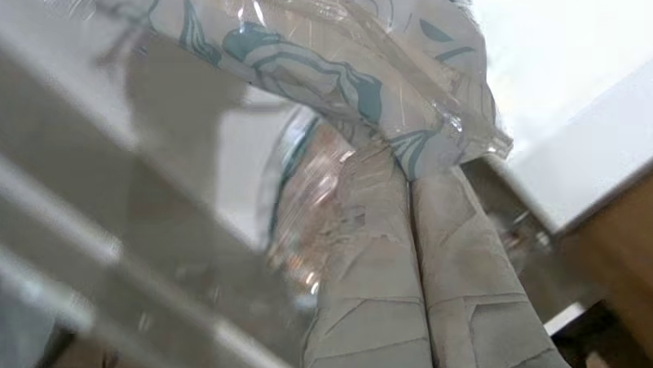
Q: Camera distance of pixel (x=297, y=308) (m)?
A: 0.577 m, roughly.
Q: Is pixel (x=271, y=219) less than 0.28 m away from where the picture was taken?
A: no
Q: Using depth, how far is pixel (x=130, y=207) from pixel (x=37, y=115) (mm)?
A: Around 110 mm, point to point.
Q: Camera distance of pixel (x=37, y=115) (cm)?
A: Roughly 46.8 cm.
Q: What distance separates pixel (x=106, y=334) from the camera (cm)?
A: It's about 37.5 cm away.
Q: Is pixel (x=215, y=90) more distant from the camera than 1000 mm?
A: no
